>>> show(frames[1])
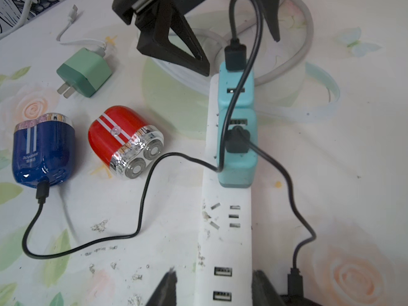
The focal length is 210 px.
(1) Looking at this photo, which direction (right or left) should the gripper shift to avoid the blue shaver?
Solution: right
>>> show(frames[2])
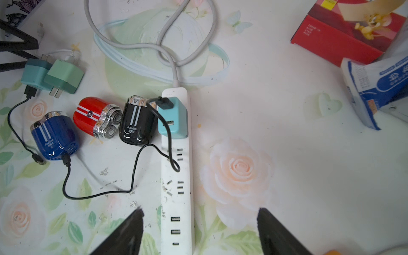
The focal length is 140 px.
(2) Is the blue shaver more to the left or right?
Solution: left
